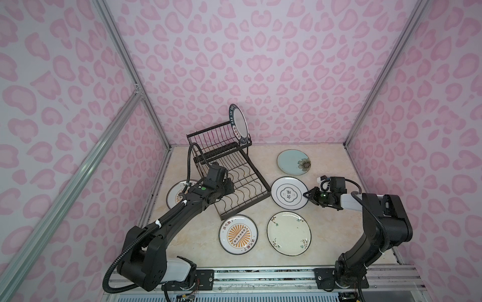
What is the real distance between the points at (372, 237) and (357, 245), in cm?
13.6
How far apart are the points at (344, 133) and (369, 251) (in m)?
0.83
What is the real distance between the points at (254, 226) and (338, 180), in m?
0.42
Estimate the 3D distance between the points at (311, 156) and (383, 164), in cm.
36.7
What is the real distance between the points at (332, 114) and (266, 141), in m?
0.42
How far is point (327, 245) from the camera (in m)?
0.84
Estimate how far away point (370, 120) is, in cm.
104.4
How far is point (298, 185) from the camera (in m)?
1.03
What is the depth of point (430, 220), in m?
0.72
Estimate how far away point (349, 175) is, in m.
1.07
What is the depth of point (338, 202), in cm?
74.2
